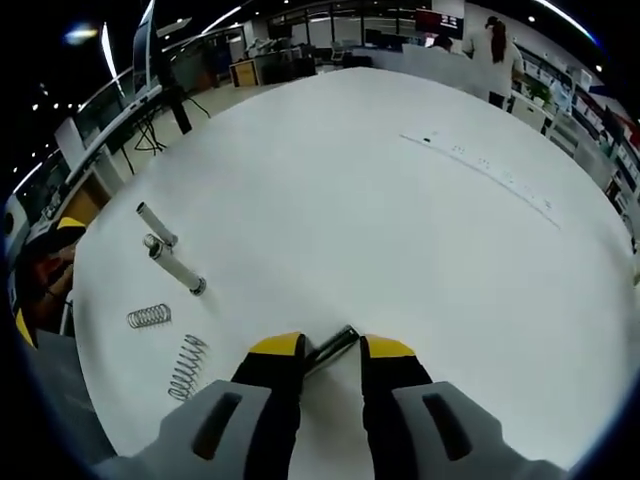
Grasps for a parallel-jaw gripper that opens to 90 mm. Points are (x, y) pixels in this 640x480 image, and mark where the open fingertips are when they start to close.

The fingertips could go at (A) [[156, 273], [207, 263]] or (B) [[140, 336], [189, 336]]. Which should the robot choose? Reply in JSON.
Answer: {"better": "A", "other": "misses"}

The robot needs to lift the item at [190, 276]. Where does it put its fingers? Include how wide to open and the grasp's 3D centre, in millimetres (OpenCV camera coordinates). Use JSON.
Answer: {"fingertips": [[174, 286], [181, 256]], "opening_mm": 25, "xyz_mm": [-111, 20, 127]}

